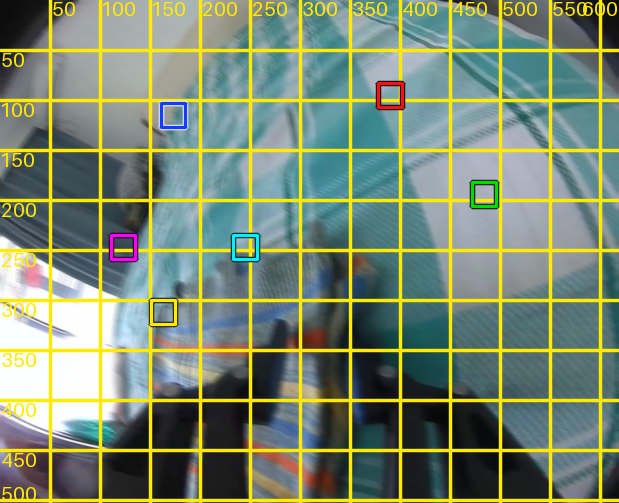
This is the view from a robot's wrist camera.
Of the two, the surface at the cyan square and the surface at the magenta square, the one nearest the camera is the surface at the cyan square.
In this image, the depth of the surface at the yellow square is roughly thirty-five centimetres.
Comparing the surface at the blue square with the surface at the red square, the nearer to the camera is the surface at the red square.
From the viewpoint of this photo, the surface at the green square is eight centimetres away.
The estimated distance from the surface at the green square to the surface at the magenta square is two hundred thirty-three centimetres.
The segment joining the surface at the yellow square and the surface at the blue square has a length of one hundred fifty-four centimetres.
